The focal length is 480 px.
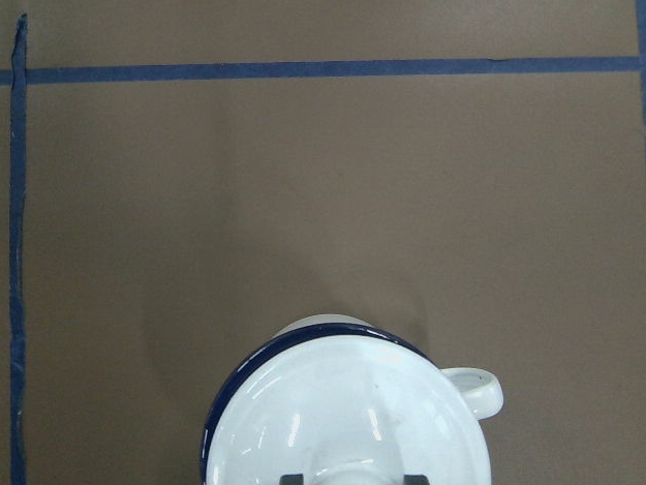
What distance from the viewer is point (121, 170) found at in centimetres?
29.6

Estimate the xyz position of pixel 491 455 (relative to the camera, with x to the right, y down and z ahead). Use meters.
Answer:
(0.102, 0.129, 0.290)

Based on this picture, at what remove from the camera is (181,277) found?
29.4 centimetres

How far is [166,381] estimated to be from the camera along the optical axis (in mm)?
291

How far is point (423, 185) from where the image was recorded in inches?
11.69

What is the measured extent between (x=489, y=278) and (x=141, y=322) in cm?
21.4

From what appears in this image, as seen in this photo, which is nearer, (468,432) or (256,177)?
(468,432)

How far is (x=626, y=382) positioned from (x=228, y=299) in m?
0.248

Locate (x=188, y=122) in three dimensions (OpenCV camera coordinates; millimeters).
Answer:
(-83, -74, 297)

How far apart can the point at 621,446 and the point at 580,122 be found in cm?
20.0

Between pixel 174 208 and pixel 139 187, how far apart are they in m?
0.025

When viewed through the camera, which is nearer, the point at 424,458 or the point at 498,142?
the point at 424,458

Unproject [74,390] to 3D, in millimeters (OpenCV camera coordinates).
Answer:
(-151, 90, 290)

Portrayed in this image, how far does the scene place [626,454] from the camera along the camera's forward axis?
0.291 m

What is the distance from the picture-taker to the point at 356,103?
0.979 feet

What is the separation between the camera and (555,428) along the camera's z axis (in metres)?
0.292

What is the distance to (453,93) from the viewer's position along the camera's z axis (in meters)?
0.299

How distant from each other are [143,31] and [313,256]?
17.6cm

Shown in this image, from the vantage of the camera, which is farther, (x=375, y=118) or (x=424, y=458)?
(x=375, y=118)

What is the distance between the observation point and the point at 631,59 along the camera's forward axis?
11.85 inches

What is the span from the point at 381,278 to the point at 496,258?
0.235 feet
